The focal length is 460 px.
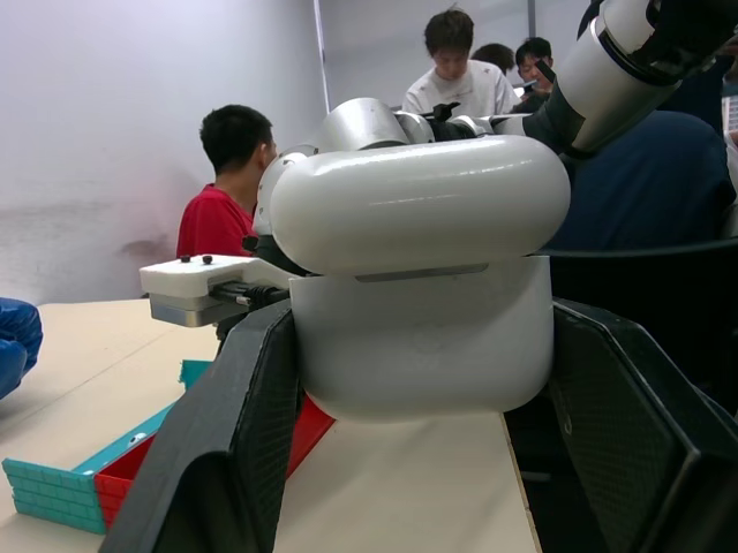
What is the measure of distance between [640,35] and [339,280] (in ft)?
0.900

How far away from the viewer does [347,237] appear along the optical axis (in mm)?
72

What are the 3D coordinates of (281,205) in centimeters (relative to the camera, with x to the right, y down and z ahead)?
(-1.4, -1.2, 7.3)

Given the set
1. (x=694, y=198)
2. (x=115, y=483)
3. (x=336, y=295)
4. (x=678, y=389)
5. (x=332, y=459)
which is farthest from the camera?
(x=694, y=198)

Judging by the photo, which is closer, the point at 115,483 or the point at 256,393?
the point at 256,393

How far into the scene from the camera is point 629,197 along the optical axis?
845 mm

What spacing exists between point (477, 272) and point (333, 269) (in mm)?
26

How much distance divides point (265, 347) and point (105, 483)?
0.682ft

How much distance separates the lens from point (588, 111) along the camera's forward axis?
0.304m

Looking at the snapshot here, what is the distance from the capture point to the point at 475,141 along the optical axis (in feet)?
0.243

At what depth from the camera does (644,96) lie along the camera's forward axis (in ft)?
0.920

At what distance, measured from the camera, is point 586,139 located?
322 millimetres

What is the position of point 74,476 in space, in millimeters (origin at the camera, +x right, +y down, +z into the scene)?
(-151, 102, 235)

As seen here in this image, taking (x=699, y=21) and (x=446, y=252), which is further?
(x=699, y=21)

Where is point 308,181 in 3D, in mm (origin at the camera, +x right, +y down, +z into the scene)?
(-9, -16, 71)

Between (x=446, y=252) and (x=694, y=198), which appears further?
(x=694, y=198)

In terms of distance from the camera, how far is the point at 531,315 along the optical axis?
8.1cm

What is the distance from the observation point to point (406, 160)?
71mm

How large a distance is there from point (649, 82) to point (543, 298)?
265 millimetres

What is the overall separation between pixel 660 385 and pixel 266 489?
0.058m

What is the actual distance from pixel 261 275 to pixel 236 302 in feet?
0.069

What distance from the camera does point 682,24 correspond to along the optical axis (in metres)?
0.239

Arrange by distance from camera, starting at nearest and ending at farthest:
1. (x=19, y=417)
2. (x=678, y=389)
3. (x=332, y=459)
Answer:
1. (x=678, y=389)
2. (x=332, y=459)
3. (x=19, y=417)
